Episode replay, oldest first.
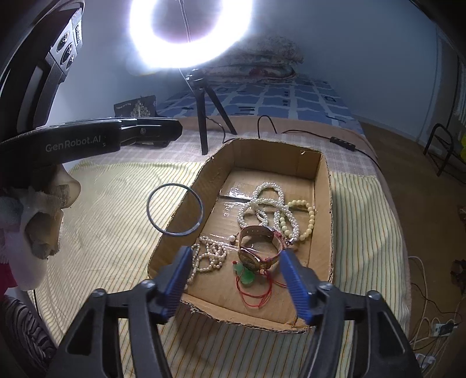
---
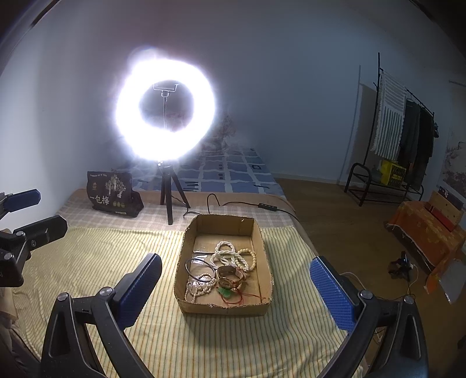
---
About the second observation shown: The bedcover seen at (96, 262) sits 347 mm from the camera.
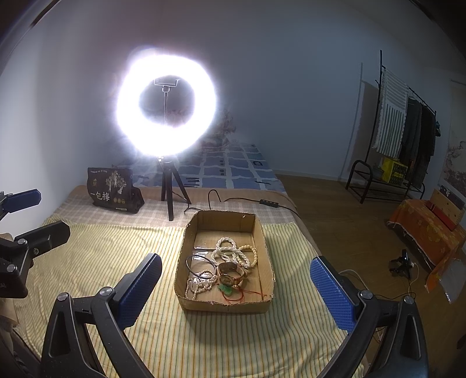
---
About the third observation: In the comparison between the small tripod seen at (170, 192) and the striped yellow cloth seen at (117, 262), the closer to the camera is the striped yellow cloth.
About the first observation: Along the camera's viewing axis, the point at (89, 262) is 233 mm out.
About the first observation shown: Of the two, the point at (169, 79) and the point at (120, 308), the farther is the point at (169, 79).
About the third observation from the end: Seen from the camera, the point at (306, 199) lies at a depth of 272 mm.
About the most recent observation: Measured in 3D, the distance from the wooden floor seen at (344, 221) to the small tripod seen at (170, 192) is 1285 mm.
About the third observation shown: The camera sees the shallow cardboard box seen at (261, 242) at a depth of 410 mm.
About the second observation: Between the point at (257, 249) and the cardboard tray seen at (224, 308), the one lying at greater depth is the point at (257, 249).
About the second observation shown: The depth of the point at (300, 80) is 1407 mm.
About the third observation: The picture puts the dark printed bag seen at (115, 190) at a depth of 509 mm.
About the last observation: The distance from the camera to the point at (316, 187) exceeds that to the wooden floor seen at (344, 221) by 501 mm.
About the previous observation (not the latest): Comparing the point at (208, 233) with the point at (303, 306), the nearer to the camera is the point at (303, 306).
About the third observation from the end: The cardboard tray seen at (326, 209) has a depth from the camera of 201 mm.
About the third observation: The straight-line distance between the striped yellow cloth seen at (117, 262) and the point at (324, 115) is 2074 mm.
